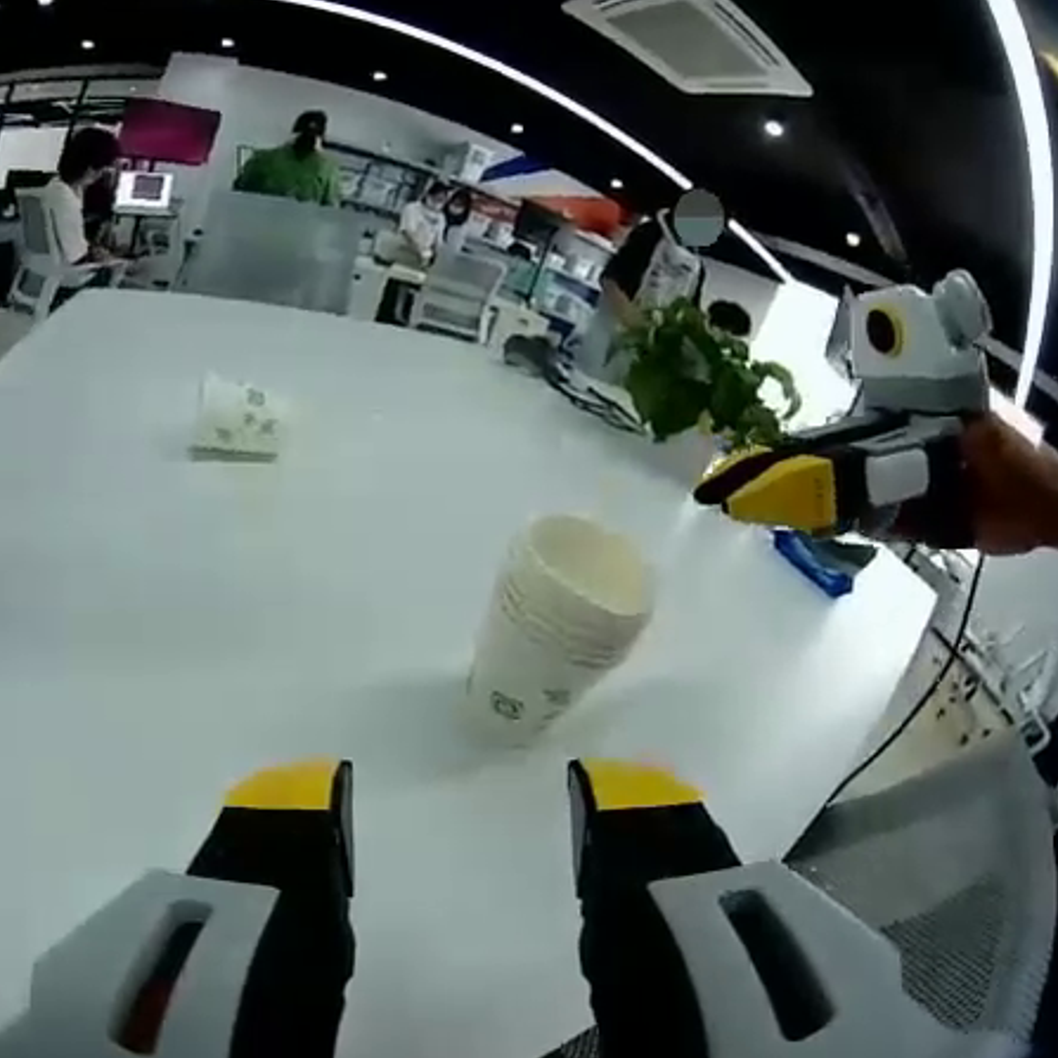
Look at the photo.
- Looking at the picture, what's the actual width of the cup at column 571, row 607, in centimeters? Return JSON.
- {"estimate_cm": 6.5}
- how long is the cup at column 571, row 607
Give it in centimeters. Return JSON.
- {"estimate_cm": 12.6}
